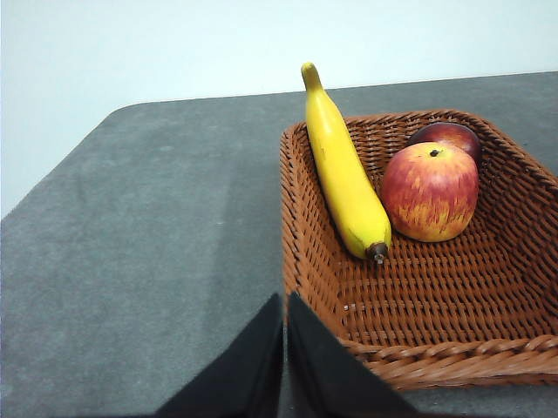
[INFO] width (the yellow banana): 3.7 cm.
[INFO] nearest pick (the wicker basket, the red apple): The wicker basket.
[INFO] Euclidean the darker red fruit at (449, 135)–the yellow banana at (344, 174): 9.8 cm.
